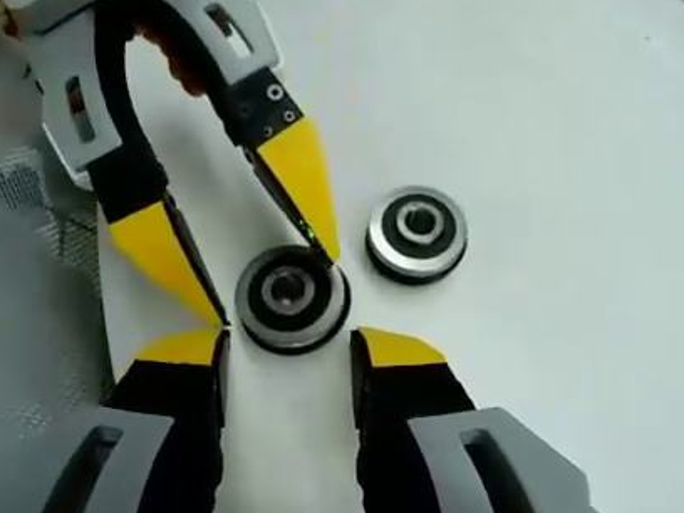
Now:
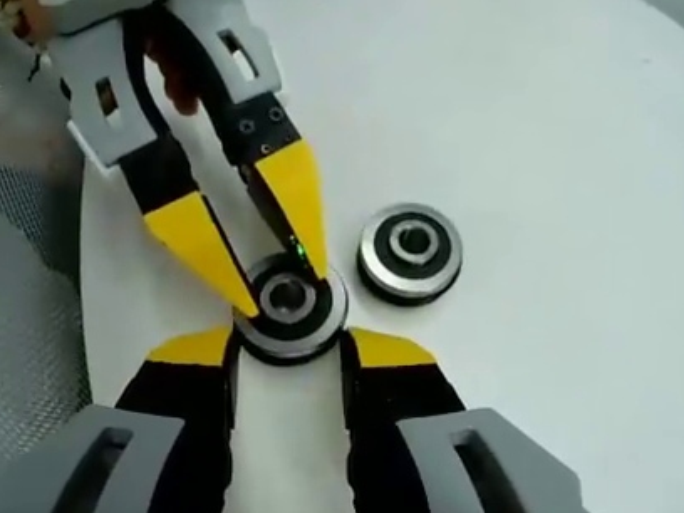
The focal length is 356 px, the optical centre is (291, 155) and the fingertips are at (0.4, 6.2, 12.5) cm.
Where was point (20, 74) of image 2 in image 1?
[19, 74]
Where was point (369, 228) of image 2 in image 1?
[377, 210]
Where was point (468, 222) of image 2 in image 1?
[473, 201]
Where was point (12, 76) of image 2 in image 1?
[14, 76]
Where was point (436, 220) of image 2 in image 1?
[441, 201]
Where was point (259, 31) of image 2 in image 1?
[249, 3]
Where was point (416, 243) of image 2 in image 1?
[422, 224]
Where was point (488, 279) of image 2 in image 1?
[493, 257]
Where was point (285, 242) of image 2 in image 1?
[297, 225]
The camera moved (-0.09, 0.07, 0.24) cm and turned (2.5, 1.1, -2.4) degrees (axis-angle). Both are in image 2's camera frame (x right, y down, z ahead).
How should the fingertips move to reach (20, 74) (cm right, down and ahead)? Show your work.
In image 1: (19, 74)
Lens distortion: too large to triangulate
Depth ≈ 21.0 cm
Right of the camera ≈ -20.8 cm
Down from the camera ≈ -6.2 cm
Offset = (right, down, depth) - fingertips = (-20.8, -6.2, 21.0) - (0.4, 6.2, 12.5) = (-21.2, -12.4, 8.5) cm
Between the fingers? no
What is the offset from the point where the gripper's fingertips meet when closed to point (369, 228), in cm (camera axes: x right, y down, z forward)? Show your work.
In image 1: (377, 210)
Lens distortion: small
With the camera's turn undone = (377, 210) rotated by (-2.5, -1.1, 2.4) degrees = (368, 229)
Shift in x = 368 - 369 = -1 px, too small to triangulate
Depth ≈ 13.6 cm
Right of the camera ≈ 3.1 cm
Down from the camera ≈ 2.9 cm
Offset = (right, down, depth) - fingertips = (3.1, 2.9, 13.6) - (0.4, 6.2, 12.5) = (2.7, -3.3, 1.1) cm
Between the fingers? no
